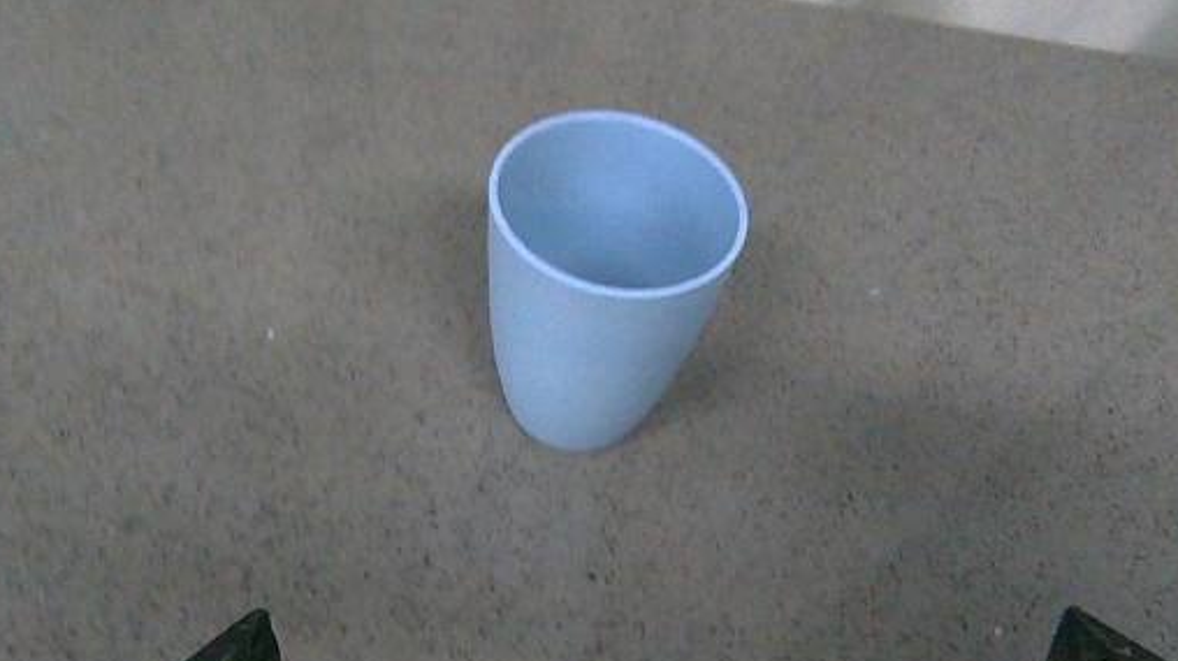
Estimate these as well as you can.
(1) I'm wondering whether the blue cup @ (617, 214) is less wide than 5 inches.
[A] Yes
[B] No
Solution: A
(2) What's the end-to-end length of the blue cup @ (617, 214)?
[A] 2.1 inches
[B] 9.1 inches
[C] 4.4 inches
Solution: C
